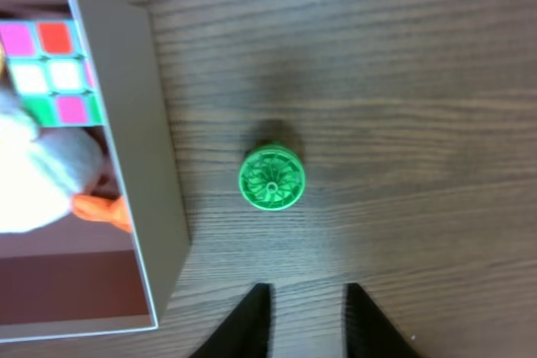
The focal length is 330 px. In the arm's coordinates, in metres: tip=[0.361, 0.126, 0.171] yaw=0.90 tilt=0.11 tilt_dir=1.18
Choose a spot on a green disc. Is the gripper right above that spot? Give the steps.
Green disc: at (272, 180)
Going straight down, the gripper lands at: (279, 142)
Gap right in the picture ≈ -0.006 m
Gap up in the picture ≈ -0.026 m
Picture right, in the arm's axes = (cos(yaw), sin(yaw)) = (cos(0.90), sin(0.90)) = (0.622, 0.783)
Picture up, in the arm's axes = (-sin(yaw), cos(yaw)) = (-0.783, 0.622)
Move = gap right × picture right + gap up × picture up = -0.006 × (0.622, 0.783) + (-0.026) × (-0.783, 0.622) = (0.017, -0.021) m
New position = tip + move = (0.361, 0.126) + (0.017, -0.021) = (0.378, 0.105) m
Length of the move = √(0.017² + (-0.021)²) = 0.027 m
Lined up (within 0.02 m)? 0.027 ≥ 0.02, so no
